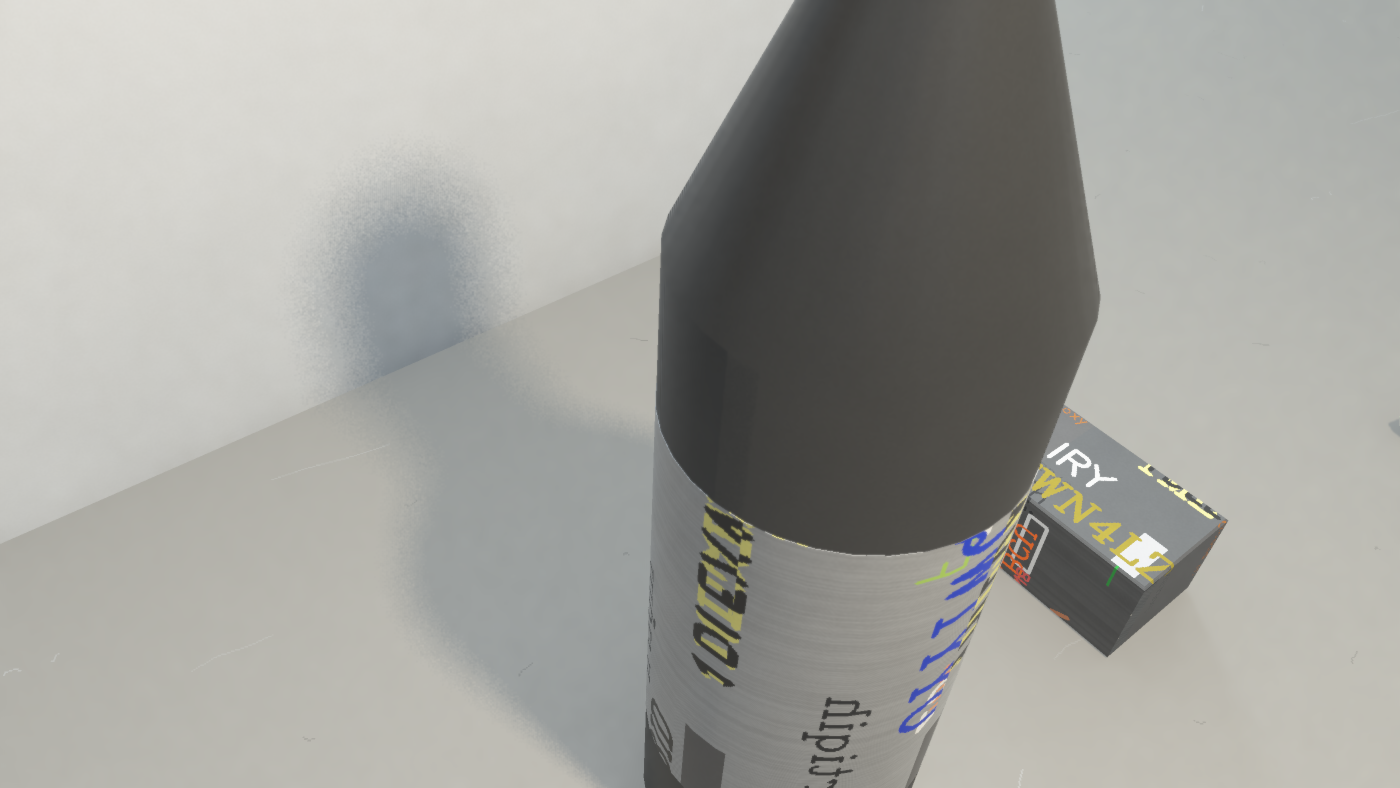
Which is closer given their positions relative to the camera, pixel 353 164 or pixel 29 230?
pixel 29 230

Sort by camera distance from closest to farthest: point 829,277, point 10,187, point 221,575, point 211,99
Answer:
point 829,277, point 10,187, point 211,99, point 221,575

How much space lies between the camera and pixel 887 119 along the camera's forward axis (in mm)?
148

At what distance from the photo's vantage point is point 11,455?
34.5 centimetres

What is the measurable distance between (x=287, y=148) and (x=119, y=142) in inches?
1.96

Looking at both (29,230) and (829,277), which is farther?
(29,230)

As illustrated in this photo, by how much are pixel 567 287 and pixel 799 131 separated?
321mm

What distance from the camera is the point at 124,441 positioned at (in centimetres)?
36.9

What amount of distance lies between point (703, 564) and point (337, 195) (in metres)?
0.23

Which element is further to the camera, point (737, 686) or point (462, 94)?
point (462, 94)

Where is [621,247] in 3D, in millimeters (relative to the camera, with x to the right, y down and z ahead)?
(-34, -64, 475)

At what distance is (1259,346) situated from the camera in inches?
18.51

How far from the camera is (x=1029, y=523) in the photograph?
0.35 m

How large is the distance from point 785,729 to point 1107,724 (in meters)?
0.15

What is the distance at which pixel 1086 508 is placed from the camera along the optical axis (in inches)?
13.66

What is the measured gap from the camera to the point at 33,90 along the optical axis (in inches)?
11.39

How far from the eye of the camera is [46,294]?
1.059ft

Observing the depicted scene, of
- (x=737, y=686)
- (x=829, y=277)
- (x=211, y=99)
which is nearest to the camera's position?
(x=829, y=277)

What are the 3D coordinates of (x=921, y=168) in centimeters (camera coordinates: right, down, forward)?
(3.1, -3.1, 14.9)

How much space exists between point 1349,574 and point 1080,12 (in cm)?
45.6

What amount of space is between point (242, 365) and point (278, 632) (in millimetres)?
99

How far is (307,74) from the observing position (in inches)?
13.24

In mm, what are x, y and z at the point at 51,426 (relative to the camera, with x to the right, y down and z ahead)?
(-209, 10, 348)
